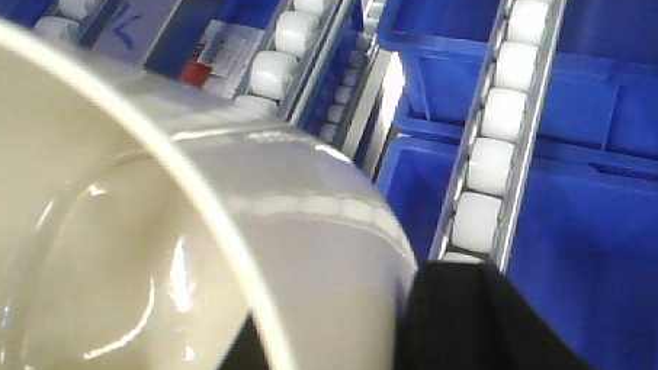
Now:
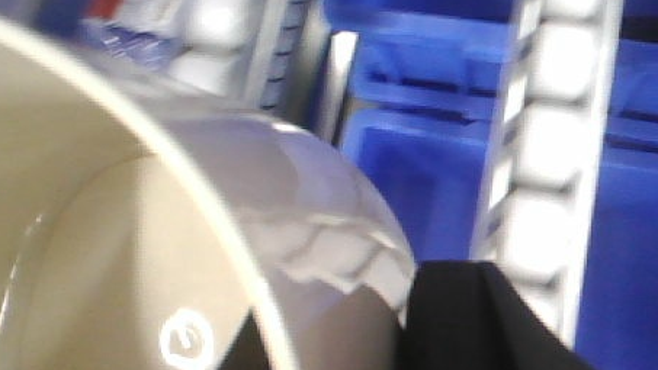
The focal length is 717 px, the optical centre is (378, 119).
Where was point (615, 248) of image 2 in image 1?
[610, 277]
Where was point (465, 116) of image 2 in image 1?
hidden
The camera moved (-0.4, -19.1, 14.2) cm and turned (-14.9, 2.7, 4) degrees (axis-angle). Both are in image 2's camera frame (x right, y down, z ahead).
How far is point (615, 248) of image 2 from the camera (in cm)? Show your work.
Same point in image 1: (610, 277)
Lens distortion: small
Corrected for the turn = (610, 277) rotated by (14.9, -2.7, -4) degrees = (573, 73)
Parallax in y = 73 - 248 = -175 px
Pixels from centre = 73 - 119 = -46 px
Depth = (focal length * move down - pixels from centre * move ahead) / parallax = (717 * (-19.1) - (-46) * 14.2) / (-175) = (-13694.7 - (-653.2)) / (-175) = -13041.5 / (-175) = 74.5 cm
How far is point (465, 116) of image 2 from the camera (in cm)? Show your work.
Same point in image 1: hidden, so can't triangulate
Depth: about 68.9 cm
